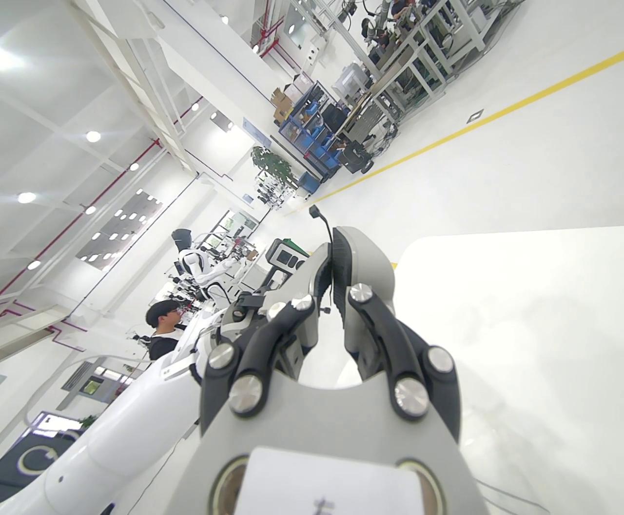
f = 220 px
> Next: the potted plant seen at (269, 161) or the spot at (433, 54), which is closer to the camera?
the spot at (433, 54)
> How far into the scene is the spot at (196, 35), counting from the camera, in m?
approx. 3.99 metres
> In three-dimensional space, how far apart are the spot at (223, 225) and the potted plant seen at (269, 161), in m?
approx. 2.24 metres
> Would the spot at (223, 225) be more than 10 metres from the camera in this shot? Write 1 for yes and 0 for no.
0
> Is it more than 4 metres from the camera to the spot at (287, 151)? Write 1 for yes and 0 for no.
1
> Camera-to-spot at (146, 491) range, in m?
approx. 2.34 metres
